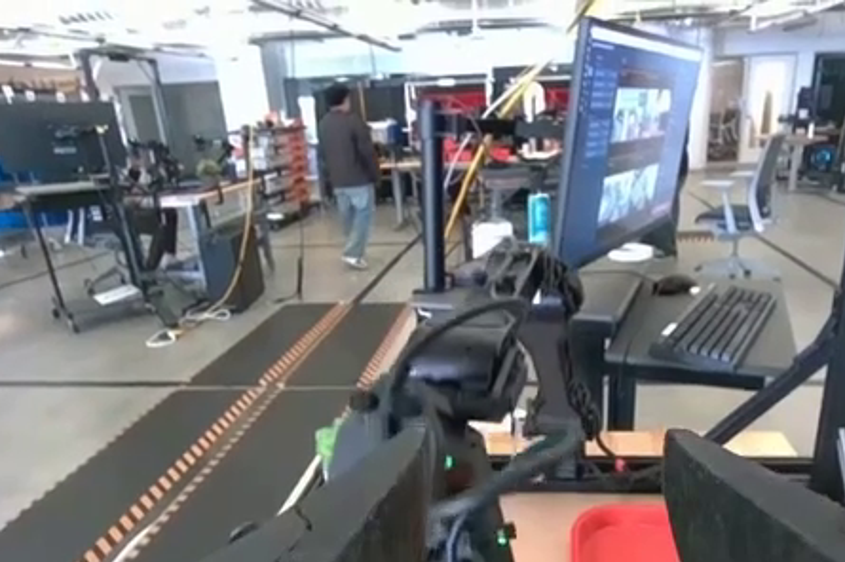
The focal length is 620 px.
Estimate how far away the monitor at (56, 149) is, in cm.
407.1
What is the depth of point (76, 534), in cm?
230.4
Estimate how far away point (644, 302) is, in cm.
146.9
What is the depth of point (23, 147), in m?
4.019
